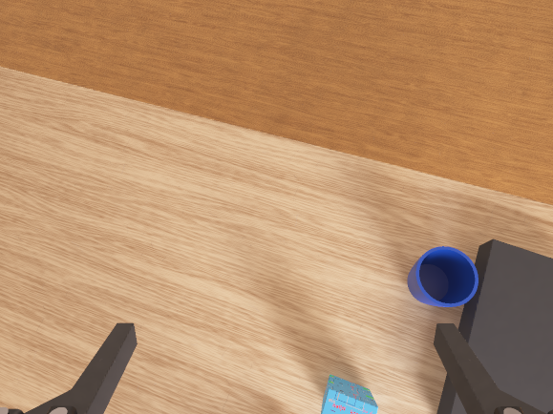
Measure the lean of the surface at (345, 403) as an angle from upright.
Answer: roughly 90°
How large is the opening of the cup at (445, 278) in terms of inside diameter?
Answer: roughly 2.4 inches
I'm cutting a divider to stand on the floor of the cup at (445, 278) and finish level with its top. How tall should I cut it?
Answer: roughly 3.5 inches
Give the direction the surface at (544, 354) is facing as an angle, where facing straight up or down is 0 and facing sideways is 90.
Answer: roughly 0°
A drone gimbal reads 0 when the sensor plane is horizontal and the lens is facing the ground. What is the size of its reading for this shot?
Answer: roughly 18°
